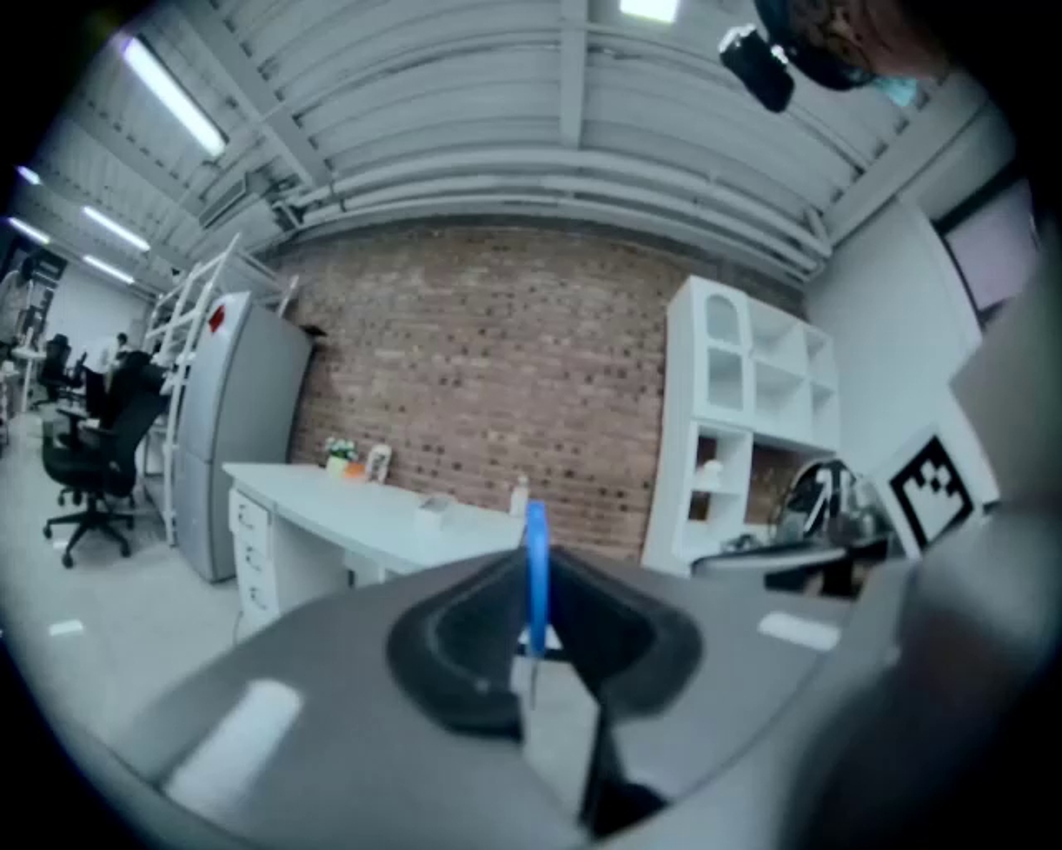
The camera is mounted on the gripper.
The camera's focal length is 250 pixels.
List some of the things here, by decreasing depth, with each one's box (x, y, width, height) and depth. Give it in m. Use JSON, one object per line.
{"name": "potted plant", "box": [325, 437, 32, 39], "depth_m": 1.119}
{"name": "white bottle", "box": [509, 473, 20, 45], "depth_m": 1.044}
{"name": "white shelf unit", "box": [642, 277, 198, 297], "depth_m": 0.855}
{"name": "white tissue box", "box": [415, 495, 40, 38], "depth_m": 0.707}

